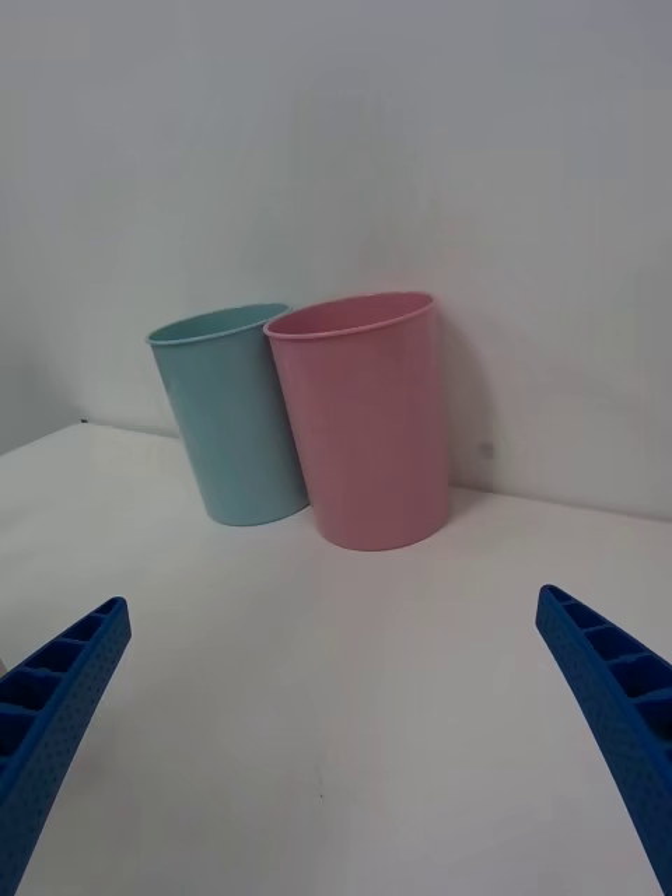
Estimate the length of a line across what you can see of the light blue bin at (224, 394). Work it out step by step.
Physical size ≈ 26.2 cm
Edges: (215, 312), (251, 524)
Apparent size = √((251 - 215)² + (524 - 312)²) = 215 px
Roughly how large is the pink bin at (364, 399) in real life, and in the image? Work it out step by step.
Physical size ≈ 26.3 cm
Edges: (345, 299), (406, 543)
Apparent size = √((406 - 345)² + (543 - 299)²) = 252 px
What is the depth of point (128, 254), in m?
0.810
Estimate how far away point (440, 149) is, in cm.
48.5
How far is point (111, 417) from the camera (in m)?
1.056
